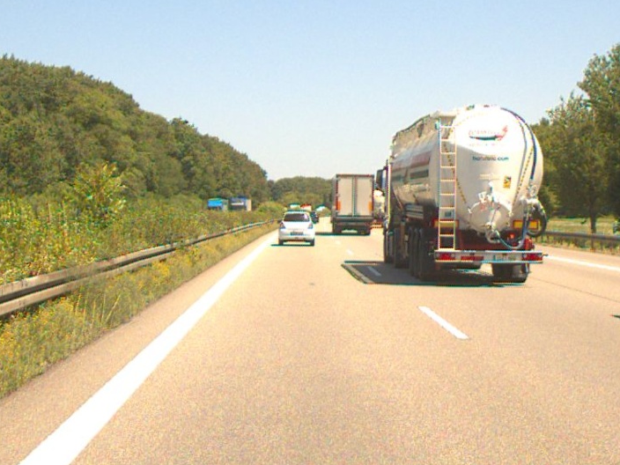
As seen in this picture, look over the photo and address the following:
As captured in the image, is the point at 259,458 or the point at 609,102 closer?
the point at 259,458

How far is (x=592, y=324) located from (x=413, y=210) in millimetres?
16634

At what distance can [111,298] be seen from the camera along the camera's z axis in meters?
19.4

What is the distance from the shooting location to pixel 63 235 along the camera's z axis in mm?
20353

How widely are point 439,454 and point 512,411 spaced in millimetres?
2046

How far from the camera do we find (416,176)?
114 feet

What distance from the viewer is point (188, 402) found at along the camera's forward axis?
451 inches

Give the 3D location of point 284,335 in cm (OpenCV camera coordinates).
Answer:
(-33, 122, 1768)

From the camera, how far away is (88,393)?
1194 cm

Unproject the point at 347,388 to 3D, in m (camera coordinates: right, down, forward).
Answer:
(0.33, 1.30, 12.41)

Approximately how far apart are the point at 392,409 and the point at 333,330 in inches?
288

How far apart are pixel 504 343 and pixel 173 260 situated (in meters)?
15.9

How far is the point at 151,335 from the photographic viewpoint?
686 inches

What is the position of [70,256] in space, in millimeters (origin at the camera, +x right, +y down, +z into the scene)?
(-3312, 318, 19659)

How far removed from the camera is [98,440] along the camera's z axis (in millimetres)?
9423

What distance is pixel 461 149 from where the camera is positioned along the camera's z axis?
2946 centimetres

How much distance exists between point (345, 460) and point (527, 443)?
1.41 m

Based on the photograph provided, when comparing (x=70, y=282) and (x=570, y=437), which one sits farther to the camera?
(x=70, y=282)

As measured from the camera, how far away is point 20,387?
40.3 ft

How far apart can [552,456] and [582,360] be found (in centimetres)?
610

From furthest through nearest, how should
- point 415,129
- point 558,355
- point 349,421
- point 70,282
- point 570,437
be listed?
point 415,129, point 70,282, point 558,355, point 349,421, point 570,437

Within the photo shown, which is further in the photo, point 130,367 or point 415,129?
point 415,129

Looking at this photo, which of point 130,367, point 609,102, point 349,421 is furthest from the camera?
point 609,102
